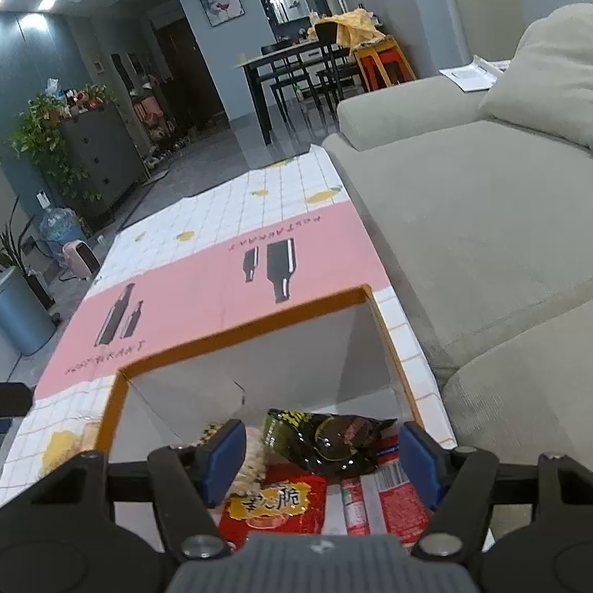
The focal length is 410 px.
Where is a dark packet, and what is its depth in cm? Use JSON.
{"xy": [327, 444], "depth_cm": 29.3}
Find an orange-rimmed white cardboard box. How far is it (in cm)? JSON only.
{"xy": [324, 354], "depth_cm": 31.8}
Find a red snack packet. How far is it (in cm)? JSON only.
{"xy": [288, 506], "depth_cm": 26.9}
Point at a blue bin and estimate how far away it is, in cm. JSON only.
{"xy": [8, 298], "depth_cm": 145.4}
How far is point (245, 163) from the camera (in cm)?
281.4
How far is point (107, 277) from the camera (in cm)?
80.1
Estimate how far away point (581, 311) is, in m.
0.34
